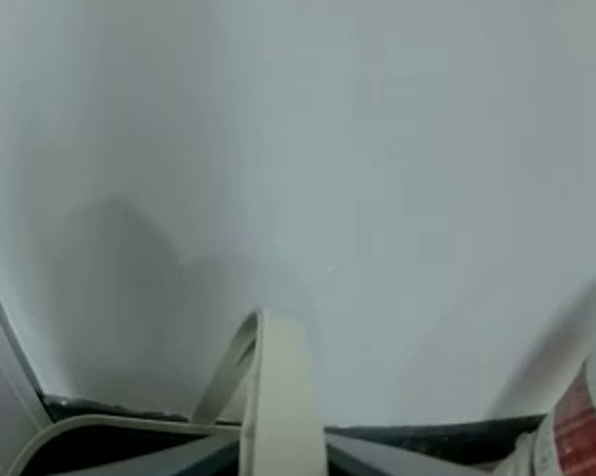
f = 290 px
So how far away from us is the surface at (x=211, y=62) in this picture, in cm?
approximately 18.0 cm

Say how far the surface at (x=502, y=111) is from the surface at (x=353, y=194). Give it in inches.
approximately 5.0 in

